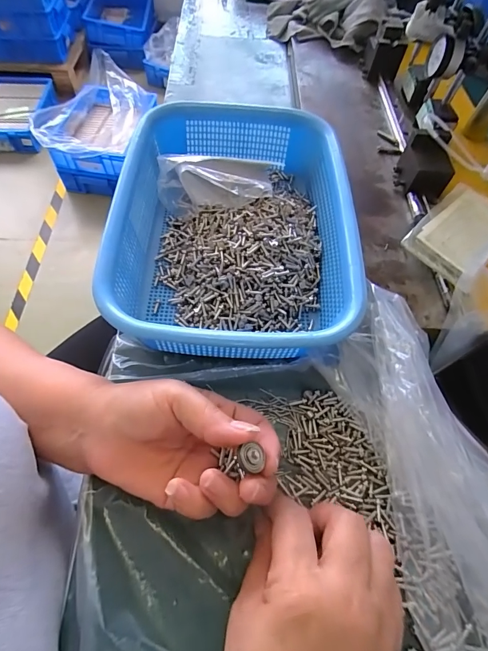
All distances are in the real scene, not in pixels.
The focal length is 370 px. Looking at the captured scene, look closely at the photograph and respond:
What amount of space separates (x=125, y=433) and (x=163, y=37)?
7.458ft

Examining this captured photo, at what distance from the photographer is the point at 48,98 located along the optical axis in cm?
172.2

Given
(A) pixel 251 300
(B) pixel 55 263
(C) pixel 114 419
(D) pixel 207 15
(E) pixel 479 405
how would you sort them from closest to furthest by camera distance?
(C) pixel 114 419 < (A) pixel 251 300 < (E) pixel 479 405 < (D) pixel 207 15 < (B) pixel 55 263

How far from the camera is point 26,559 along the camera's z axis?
0.21m

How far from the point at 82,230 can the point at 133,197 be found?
3.960 ft

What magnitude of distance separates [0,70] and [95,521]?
2.41 metres

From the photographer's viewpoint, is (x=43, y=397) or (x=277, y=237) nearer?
(x=43, y=397)

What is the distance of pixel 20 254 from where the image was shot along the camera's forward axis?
1334mm

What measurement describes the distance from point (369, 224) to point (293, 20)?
467mm

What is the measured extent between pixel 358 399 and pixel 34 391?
255 millimetres

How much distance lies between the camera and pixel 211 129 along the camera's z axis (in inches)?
16.43

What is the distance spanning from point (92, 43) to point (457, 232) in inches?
94.90

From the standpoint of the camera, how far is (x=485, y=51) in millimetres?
381

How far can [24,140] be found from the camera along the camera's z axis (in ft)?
5.28

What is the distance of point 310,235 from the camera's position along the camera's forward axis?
0.38 meters

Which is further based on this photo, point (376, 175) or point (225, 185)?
point (376, 175)

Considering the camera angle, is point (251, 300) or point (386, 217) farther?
point (386, 217)

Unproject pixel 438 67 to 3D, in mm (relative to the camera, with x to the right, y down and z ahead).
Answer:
(200, -266, 376)

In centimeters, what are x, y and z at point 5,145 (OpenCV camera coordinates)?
(-107.6, -81.4, 161.6)

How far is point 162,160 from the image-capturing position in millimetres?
361

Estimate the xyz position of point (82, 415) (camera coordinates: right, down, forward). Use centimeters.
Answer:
(-11.1, 6.2, 25.8)

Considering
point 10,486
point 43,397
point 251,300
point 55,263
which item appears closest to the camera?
point 10,486

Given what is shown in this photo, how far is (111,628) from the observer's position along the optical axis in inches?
8.53
